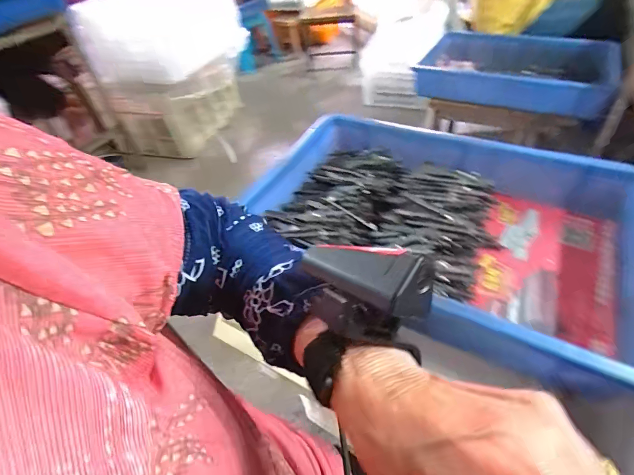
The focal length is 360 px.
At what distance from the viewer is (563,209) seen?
454 millimetres

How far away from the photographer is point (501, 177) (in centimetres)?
47.5

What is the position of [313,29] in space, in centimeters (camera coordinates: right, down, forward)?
(-1.7, -130.1, 223.7)

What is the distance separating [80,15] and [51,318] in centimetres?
163.2

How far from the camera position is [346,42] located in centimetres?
246.0

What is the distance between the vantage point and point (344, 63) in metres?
2.243

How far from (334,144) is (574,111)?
1.919 ft

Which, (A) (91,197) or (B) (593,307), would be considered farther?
(B) (593,307)

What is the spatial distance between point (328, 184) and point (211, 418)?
35.3cm

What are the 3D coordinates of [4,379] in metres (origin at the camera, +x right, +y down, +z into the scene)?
(-0.097, 0.044, 0.117)

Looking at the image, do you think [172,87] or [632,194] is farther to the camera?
[172,87]

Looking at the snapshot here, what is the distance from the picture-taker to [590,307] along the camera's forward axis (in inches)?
14.13

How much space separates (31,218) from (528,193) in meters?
0.518

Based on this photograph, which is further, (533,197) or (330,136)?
(330,136)

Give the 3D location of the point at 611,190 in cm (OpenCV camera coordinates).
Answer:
(36.1, -5.8, 41.6)

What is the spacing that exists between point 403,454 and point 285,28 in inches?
98.10

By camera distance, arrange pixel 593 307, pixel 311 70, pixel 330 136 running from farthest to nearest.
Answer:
pixel 311 70 → pixel 330 136 → pixel 593 307

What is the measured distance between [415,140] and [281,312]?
37.9 cm

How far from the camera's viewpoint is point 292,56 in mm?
2519

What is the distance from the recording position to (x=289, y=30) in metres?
2.207

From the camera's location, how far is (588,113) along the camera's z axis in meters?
0.739

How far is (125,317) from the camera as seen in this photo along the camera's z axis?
0.163m

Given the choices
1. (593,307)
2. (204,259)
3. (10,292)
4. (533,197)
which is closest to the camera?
(10,292)
